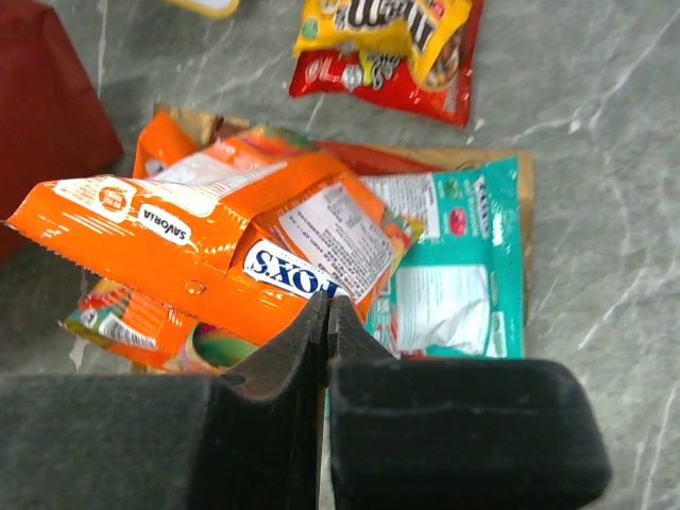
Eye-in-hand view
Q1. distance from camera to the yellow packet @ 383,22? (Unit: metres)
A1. 0.283 metres.

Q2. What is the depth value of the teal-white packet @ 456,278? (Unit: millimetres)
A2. 257 millimetres.

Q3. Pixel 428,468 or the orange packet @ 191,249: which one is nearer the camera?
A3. Pixel 428,468.

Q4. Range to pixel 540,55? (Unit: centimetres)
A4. 34.4 centimetres.

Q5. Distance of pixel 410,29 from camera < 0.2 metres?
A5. No.

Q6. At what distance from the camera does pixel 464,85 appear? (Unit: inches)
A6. 12.8 inches.

